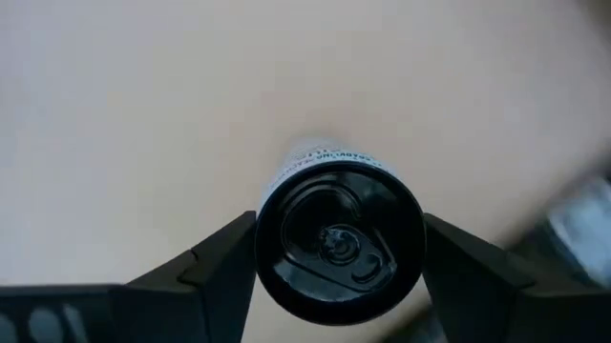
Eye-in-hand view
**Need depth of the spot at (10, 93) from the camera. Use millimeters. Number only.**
241

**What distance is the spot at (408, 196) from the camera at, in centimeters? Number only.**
8.9

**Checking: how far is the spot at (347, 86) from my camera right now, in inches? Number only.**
8.6

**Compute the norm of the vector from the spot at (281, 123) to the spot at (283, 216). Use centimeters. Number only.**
14.3

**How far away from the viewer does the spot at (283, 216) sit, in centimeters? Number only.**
9.0

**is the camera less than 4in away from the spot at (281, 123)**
No.

